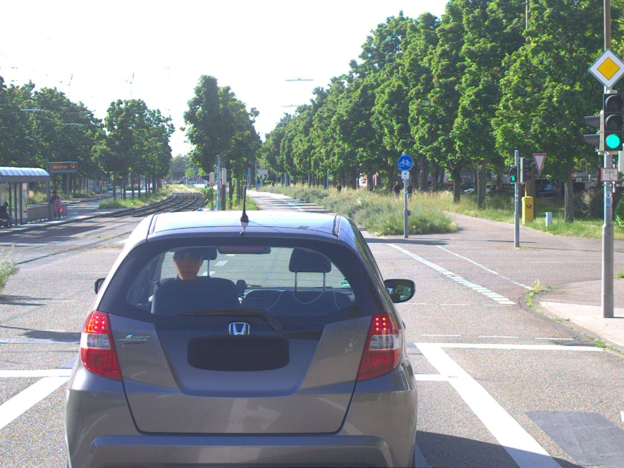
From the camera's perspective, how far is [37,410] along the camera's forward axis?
10.1 m

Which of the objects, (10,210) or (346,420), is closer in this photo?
(346,420)

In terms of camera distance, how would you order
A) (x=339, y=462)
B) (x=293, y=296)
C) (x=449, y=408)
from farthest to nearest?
(x=449, y=408)
(x=293, y=296)
(x=339, y=462)

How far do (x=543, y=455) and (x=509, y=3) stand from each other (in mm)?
59647

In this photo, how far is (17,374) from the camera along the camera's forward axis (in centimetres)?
1232

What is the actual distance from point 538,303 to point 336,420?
16.7m

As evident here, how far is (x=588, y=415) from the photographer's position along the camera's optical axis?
10.3 meters

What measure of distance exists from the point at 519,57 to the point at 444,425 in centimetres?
4881

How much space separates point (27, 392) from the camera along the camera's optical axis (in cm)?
1112

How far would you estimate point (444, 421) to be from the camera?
979cm

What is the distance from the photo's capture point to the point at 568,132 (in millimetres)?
54912

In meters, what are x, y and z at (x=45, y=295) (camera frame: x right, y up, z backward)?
(-4.66, -1.06, -23.39)

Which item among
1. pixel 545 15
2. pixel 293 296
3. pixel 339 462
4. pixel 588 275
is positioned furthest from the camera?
pixel 545 15

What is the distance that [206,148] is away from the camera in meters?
57.4

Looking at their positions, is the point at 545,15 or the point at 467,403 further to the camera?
the point at 545,15

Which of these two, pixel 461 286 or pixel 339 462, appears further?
pixel 461 286

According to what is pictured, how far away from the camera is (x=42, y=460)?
26.7ft

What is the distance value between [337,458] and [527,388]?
6.18 meters

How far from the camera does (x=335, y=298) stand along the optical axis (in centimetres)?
744

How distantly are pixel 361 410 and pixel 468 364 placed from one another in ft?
24.8

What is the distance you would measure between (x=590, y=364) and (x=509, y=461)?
19.4 ft

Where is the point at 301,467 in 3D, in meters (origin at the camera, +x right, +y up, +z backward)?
(-0.05, -1.02, -5.90)

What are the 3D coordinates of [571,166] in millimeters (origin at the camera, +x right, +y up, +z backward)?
(10444, 2692, -53780)
